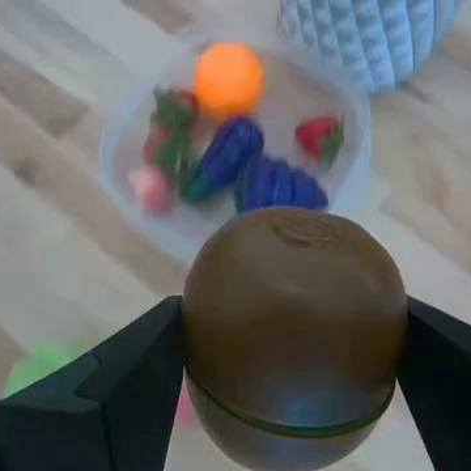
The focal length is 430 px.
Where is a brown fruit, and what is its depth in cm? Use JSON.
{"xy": [293, 331], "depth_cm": 8.2}
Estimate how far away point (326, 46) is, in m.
0.298
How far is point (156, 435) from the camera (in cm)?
8.2
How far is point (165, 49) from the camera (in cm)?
36.4
